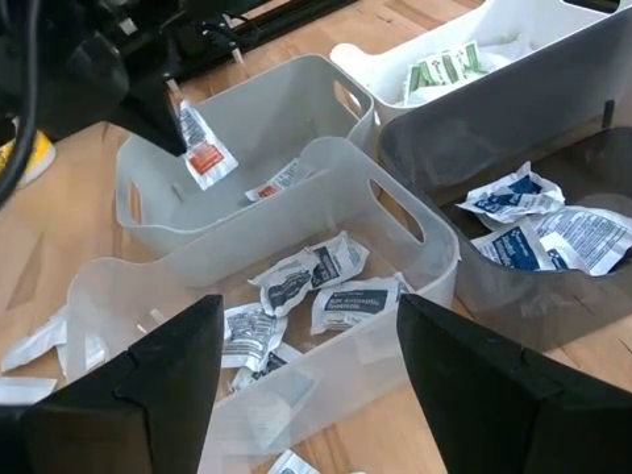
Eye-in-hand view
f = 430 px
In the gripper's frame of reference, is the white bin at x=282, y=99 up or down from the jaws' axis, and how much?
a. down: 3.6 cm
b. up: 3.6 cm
b. up: 3.6 cm

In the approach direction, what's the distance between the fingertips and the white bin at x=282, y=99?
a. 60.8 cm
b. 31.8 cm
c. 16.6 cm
b. 31.8 cm

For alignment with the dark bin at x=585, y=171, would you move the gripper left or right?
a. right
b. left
a. right

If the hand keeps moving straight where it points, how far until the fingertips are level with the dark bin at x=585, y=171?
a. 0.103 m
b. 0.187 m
b. 0.187 m

